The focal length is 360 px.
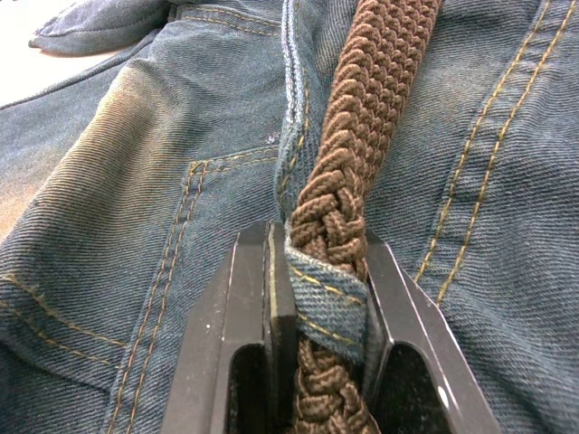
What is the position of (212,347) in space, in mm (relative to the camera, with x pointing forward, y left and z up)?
(56, 12, -21)

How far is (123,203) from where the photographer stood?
0.126m

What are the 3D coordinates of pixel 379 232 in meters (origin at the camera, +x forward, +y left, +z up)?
(0.094, -0.024, -0.005)

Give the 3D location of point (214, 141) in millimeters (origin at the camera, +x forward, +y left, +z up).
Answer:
(138, 28, 28)

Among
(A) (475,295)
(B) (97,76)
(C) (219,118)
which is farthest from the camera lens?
(B) (97,76)

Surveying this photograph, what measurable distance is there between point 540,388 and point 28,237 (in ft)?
0.427

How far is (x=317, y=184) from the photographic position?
6.8 centimetres

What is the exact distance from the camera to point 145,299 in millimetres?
100

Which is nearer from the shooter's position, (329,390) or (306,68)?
(329,390)

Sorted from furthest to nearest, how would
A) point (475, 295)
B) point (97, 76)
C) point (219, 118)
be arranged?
1. point (97, 76)
2. point (219, 118)
3. point (475, 295)

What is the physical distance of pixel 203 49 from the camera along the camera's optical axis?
17.3cm

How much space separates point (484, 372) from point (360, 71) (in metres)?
0.070

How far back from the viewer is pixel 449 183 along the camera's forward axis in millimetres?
94

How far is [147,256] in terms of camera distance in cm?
11.2

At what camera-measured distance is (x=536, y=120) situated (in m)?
0.093

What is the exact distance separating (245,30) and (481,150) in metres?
0.133

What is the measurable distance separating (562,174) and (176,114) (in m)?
0.135

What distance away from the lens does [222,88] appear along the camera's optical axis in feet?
0.515

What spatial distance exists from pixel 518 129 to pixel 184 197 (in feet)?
0.343

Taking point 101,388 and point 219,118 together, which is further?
point 219,118

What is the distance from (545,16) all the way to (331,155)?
96 millimetres

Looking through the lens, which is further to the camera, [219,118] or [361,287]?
[219,118]

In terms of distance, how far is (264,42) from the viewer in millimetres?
167
